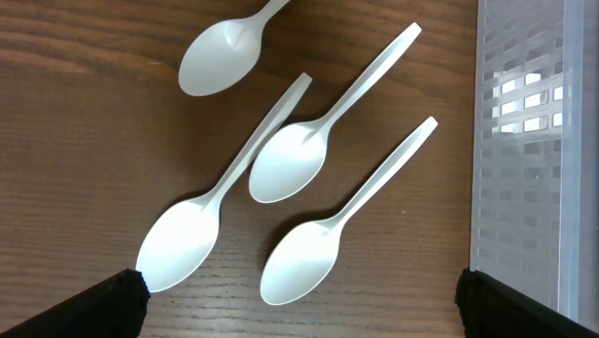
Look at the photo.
Determine whether pixel (300,82) is located at a distance greater than 4.2 inches from the camera.

Yes

Determine whether pixel (261,299) is located at a distance greater than 20 inches from the camera.

No

Determine whether pixel (568,66) is located at a distance greater than 10 inches from the camera.

No

Determine whether pixel (542,331) is located at a distance greater than 6 inches from the camera.

No

Determine whether pixel (135,208) is located at a distance greater than 20 inches from the camera.

No

Determine whether pixel (529,232) is located at a distance greater than 9.6 inches from the camera.

No

What's the depth to pixel (298,310)? A rough figure will do.

About 9 inches from the camera.

In three-dimensional space, how far apart are pixel (135,208) and pixel (529,232)? A rough figure will do.

Just about 9 inches.

